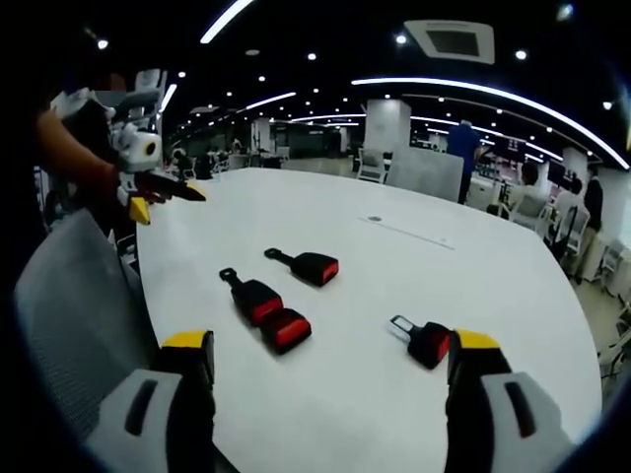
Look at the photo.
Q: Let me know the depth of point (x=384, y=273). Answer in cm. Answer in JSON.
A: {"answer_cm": 35.6}
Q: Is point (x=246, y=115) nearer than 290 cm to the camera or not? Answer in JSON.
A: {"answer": false}
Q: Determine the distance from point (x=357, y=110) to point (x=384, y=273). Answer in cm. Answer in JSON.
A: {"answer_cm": 622.9}
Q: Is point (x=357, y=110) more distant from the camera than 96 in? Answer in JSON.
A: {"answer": true}
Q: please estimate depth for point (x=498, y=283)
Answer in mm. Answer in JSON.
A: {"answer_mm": 312}
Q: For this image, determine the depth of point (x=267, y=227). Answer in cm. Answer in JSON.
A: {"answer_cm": 52.6}
